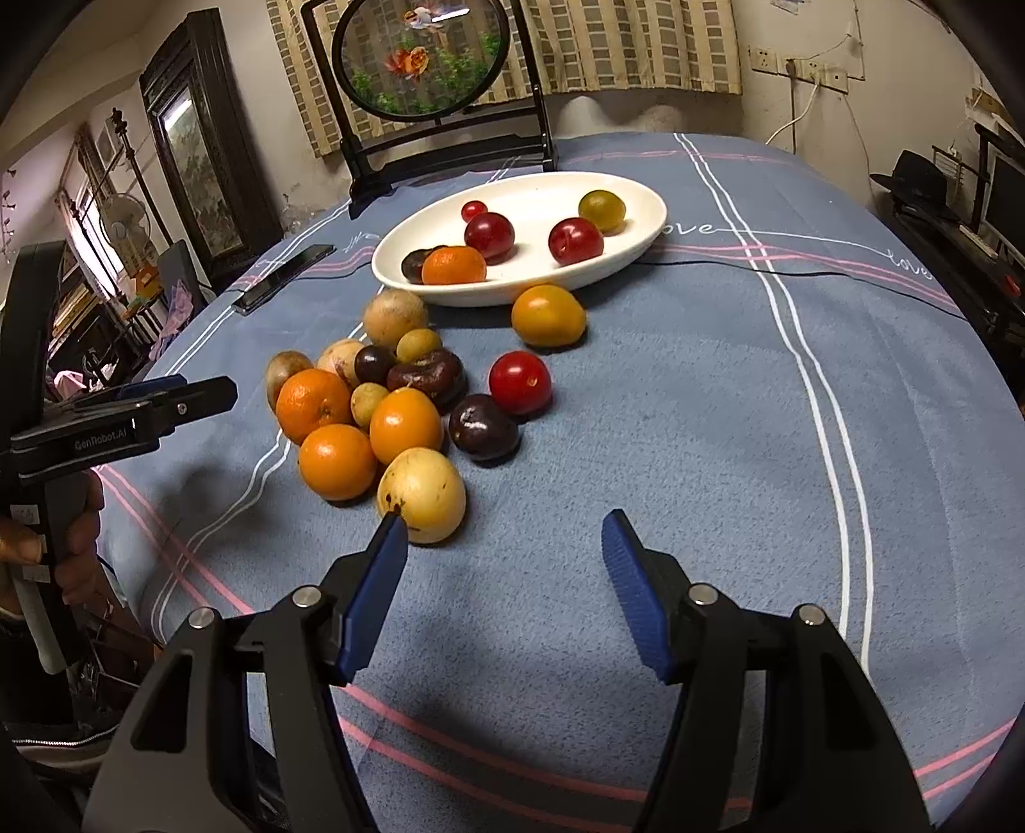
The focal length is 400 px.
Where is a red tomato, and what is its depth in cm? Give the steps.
Pixel: (517, 380)
Endpoints: (505, 354), (534, 412)
Span in pixels = √((534 - 505)² + (412 - 354)²) = 65 px
Real span ≈ 3.0 cm
Depth = focal length · real span / span in pixels = 400 · 3.0 / 65 = 18.5 cm
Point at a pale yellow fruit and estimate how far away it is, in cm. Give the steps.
Pixel: (421, 484)
Endpoints: (390, 464), (457, 526)
Span in pixels = √((457 - 390)² + (526 - 464)²) = 91 px
Real span ≈ 3.5 cm
Depth = focal length · real span / span in pixels = 400 · 3.5 / 91 = 15.4 cm
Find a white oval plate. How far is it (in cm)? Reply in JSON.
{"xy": [535, 200], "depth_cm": 37.9}
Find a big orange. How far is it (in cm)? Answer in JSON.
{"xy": [314, 397], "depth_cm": 18.9}
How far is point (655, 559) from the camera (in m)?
0.088
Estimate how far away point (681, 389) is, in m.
0.182
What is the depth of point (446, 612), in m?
0.135
